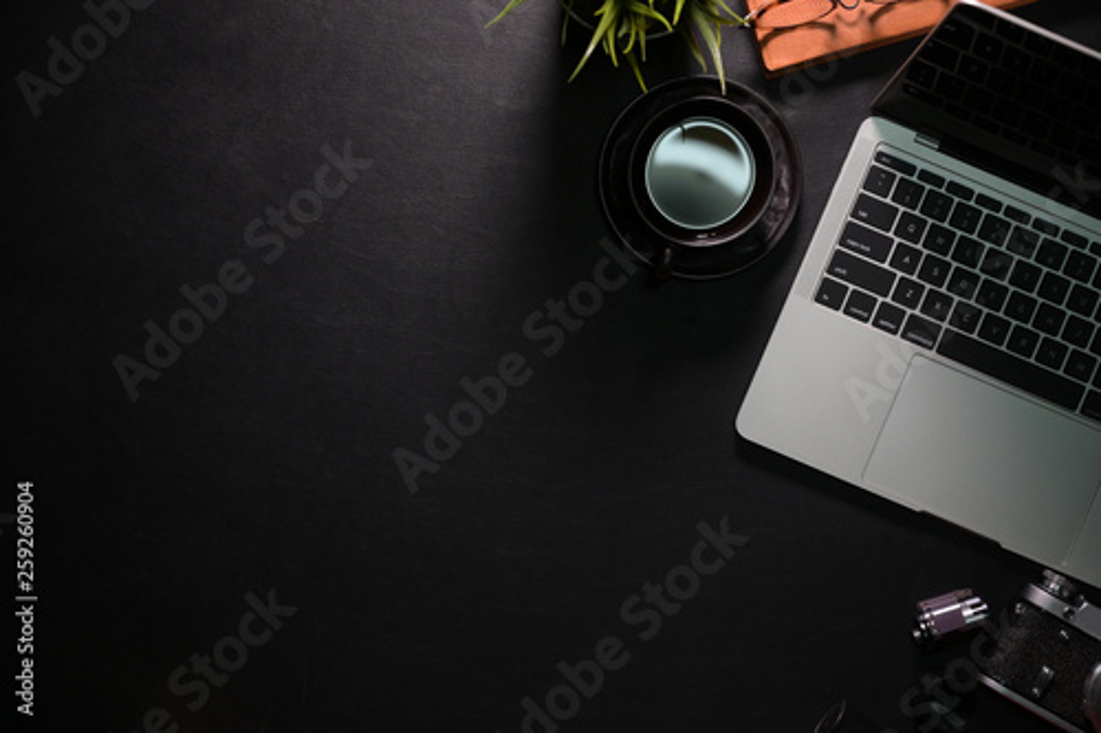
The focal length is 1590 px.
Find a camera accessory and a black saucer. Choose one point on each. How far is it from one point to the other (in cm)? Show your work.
Camera accessory: pixel (947, 615), depth ≈ 100.1 cm
Black saucer: pixel (696, 243), depth ≈ 97.1 cm
Difference across the image ≈ 28.3 cm
Depth difference = 100.1 − 97.1 = 3.0 cm
Distance = √(difference across the image² + depth difference²) = √(28.3² + 3.0²) = 28.5 cm
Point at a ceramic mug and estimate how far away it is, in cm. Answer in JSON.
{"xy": [701, 177], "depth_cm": 97.2}
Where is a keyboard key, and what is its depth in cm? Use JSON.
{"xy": [1011, 370], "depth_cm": 99.4}
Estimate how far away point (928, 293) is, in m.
0.99
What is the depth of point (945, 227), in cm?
99.4
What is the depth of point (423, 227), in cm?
102.0
